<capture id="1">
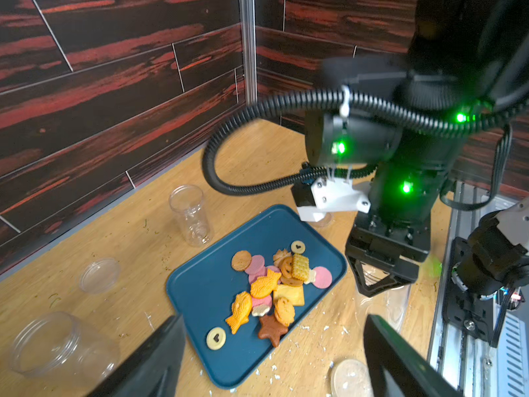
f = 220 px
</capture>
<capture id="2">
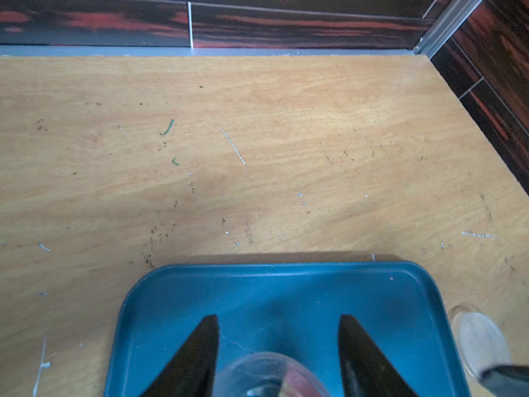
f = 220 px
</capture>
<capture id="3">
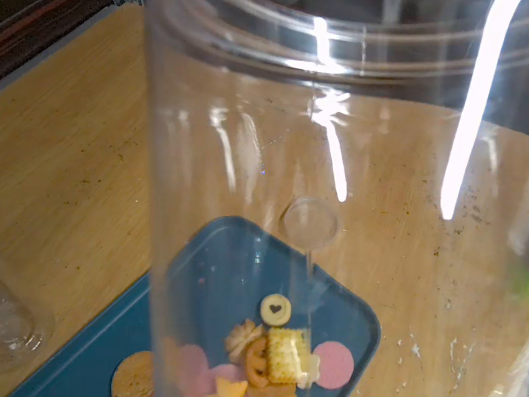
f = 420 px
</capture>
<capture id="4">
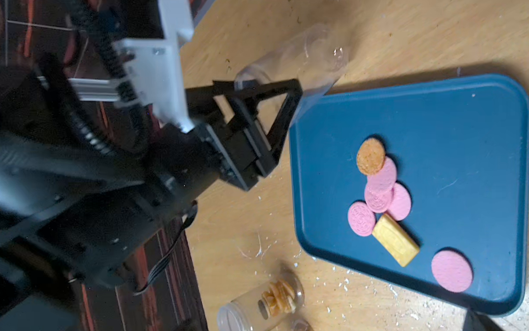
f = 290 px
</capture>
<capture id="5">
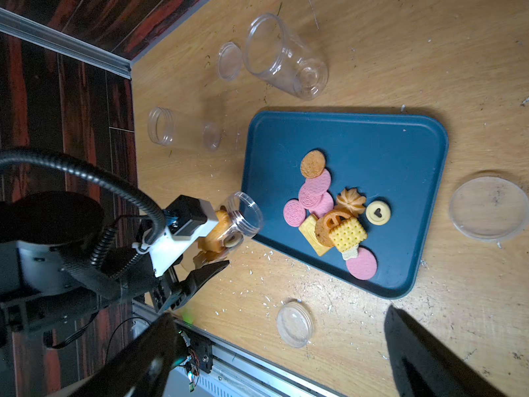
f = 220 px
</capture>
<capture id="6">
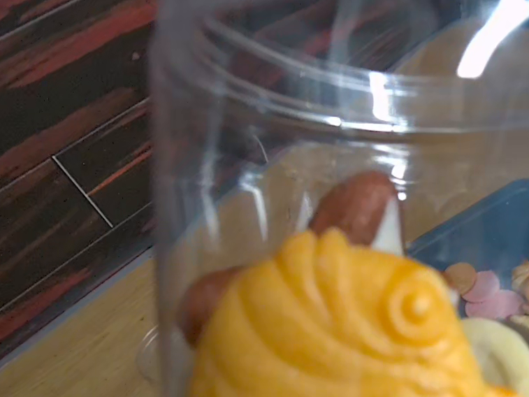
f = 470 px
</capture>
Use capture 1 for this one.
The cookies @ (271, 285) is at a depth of 402 mm.
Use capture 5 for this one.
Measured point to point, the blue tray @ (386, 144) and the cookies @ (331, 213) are 111 mm apart.
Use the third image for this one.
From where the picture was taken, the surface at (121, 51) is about 703 mm away.
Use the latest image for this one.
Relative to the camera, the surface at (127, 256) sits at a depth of 694 mm.
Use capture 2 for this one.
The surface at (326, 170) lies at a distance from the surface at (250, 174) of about 99 mm.
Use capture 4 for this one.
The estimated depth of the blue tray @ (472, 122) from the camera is 248 mm.
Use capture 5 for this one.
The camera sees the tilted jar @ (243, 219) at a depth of 305 mm.
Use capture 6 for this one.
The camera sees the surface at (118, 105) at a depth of 622 mm.
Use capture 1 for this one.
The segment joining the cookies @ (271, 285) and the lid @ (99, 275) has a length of 338 mm.
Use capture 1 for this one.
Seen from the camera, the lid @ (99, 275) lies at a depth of 441 mm.
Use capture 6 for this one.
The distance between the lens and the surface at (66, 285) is 661 mm.
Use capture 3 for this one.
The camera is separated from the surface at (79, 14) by 743 mm.
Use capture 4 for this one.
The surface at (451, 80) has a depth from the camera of 257 mm.
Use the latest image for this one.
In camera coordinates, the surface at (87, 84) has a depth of 598 mm.
